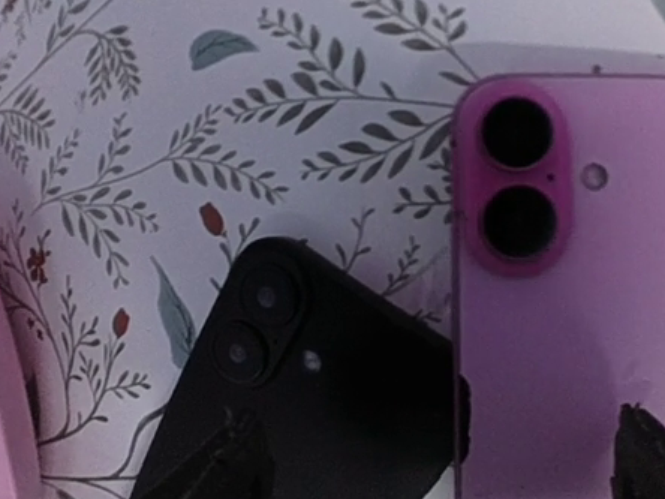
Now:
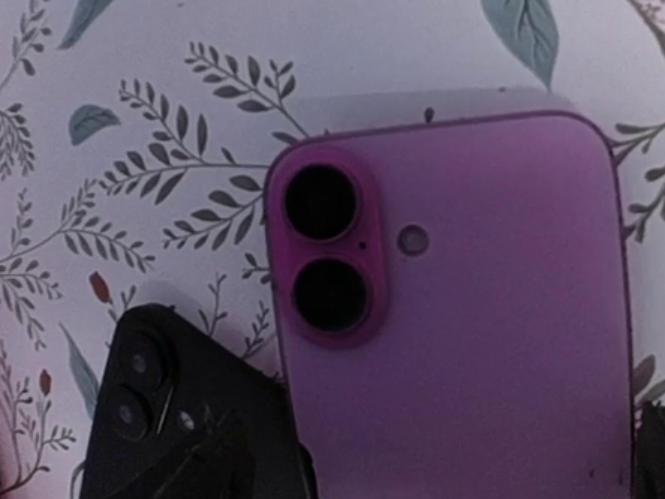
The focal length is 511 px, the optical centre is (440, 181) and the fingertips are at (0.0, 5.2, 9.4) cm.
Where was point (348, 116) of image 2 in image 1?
[519, 63]
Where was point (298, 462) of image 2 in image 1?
[454, 395]
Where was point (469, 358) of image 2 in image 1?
[633, 290]
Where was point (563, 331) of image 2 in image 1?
out of view
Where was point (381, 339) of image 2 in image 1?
[559, 269]
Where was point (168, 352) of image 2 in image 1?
[303, 286]
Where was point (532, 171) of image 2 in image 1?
out of view
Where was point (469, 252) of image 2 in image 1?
[642, 191]
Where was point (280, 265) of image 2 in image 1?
[469, 191]
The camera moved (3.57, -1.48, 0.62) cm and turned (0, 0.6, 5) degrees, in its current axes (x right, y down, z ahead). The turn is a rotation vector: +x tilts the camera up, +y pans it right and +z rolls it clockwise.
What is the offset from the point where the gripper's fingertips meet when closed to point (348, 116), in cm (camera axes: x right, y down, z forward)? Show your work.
Same point in image 1: (519, 63)
Lens distortion: small
Without the rotation = (519, 63) rotated by (0, -0.6, -5) degrees = (503, 57)
Shift in x = 503 - 348 = 155 px
Pixels from centre = 503 - 440 = 63 px
Depth = (focal length * move right - pixels from centre * move ahead) / shift = (511 * 3.57 - 63 * 0.62) / 155 = (1824.27 - 39.06) / 155 = 1785.21 / 155 = 11.5 cm
Right of the camera = (x - centre x) * depth / focal length = (348 - 440) * 11.5 / 511 = -2.1 cm
Down from the camera = (y - centre y) * depth / focal length = (116 - 181) * 11.5 / 511 = -1.5 cm
From the fingertips = (right, down, depth) - fingertips = (-2.1, -1.5, 11.5) - (0.0, 5.2, 9.4) = (-2.1, -6.7, 2.1) cm
Between the fingers? no
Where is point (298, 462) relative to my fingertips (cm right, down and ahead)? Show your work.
Same point in image 1: (454, 395)
Lens distortion: too large to triangulate
Depth ≈ 9.8 cm
Right of the camera ≈ -3.1 cm
Down from the camera ≈ 6.2 cm
From the fingertips = (right, down, depth) - fingertips = (-3.1, 6.2, 9.8) - (0.0, 5.2, 9.4) = (-3.1, 1.0, 0.4) cm
Between the fingers? maybe
